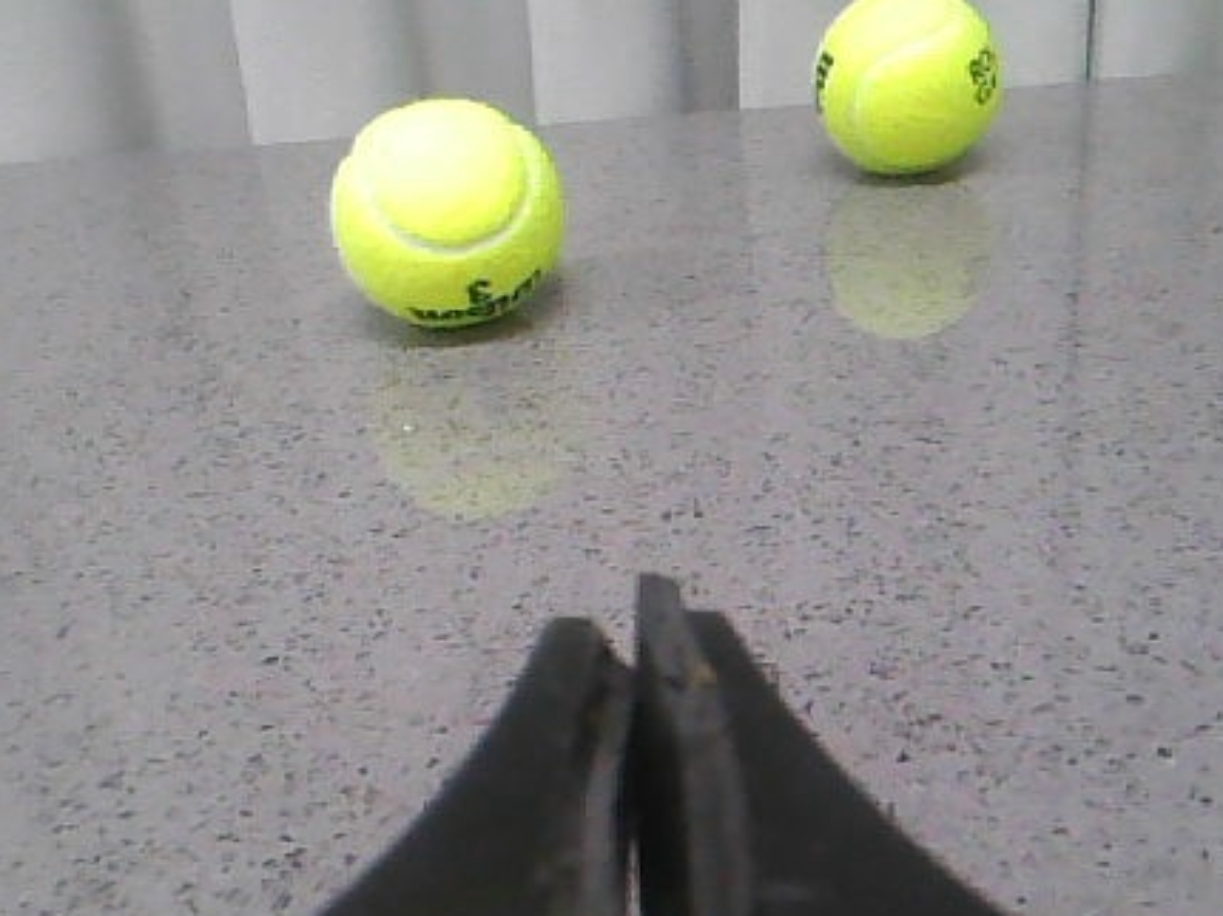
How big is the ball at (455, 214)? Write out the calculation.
True size ≈ 6.6 cm
Endpoints: (331, 214), (561, 214)
Size in pixels = 561 − 331 = 230 px
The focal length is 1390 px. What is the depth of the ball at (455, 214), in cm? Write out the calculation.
Depth = focal length × true size / size in pixels = 1390 × 6.6 / 230 = 39.9 cm
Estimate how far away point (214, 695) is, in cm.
26.1
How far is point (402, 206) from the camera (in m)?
0.388
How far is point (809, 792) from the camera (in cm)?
8.7
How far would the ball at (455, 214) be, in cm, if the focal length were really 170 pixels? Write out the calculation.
Depth = focal length × true size / size in pixels = 170 × 6.6 / 230 = 4.9 cm
